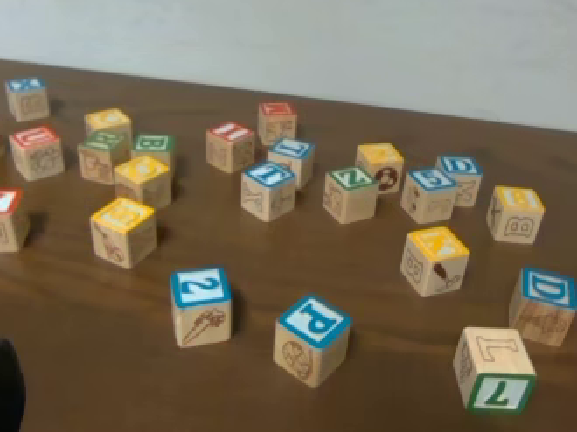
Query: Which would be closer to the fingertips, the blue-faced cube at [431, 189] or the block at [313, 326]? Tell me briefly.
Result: Closer one's the block.
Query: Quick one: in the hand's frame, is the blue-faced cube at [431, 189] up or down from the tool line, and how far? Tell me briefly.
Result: It's 10.9 cm down.
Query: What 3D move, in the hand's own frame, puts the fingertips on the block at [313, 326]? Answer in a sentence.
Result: The gripper should go 0.5 cm right, 11.8 cm down and 16.3 cm forward.
